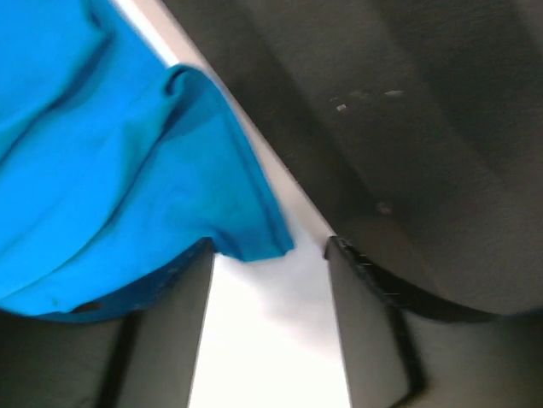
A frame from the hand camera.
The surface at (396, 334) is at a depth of 7.0 centimeters.
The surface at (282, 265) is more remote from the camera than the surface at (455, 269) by 3.1 centimeters.
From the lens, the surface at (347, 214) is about 14.0 centimeters away.
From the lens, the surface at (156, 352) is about 8.0 centimeters away.
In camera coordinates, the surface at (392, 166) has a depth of 12.1 centimeters.
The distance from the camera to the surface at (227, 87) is 12.9 centimeters.
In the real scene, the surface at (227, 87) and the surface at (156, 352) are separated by 9.4 centimeters, point to point.
